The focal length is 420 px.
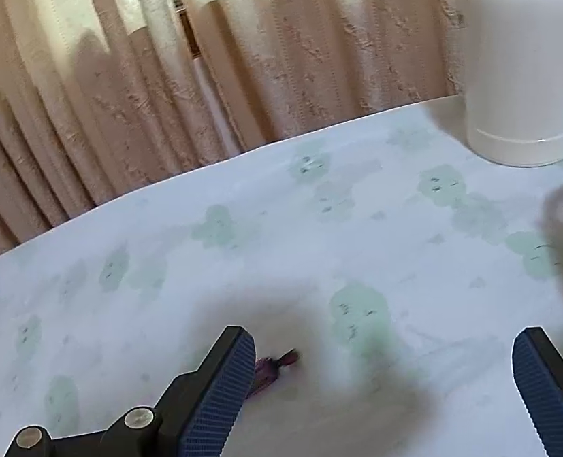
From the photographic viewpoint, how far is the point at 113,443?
0.234 ft

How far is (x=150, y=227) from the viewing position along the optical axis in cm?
46.6

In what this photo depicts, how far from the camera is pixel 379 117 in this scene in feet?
1.518

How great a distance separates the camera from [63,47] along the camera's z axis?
2.568 feet

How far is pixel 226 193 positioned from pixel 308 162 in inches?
3.81

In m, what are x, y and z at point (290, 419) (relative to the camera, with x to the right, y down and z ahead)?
(0.001, 0.121, 0.248)

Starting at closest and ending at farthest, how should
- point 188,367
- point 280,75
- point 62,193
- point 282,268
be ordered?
point 188,367
point 282,268
point 280,75
point 62,193

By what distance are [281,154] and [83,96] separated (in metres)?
0.643

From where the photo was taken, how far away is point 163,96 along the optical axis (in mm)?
835

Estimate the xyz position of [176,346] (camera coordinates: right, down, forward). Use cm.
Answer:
(-8.8, 9.4, 32.6)

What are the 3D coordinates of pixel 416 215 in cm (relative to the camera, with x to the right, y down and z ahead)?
(11.7, -1.1, 35.0)

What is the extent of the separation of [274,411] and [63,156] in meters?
0.831

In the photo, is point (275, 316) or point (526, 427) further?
point (275, 316)

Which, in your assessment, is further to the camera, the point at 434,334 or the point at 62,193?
the point at 62,193

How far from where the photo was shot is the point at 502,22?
282mm

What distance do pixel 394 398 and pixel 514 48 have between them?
29.4 cm

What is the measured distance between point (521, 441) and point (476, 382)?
0.158ft

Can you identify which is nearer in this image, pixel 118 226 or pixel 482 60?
pixel 482 60

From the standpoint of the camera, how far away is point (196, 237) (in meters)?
0.427

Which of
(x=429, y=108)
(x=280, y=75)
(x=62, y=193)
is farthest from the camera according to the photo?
(x=62, y=193)

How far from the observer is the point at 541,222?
294 millimetres

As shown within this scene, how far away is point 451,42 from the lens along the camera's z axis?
79.5cm

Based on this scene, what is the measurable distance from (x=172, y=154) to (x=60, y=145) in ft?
0.893
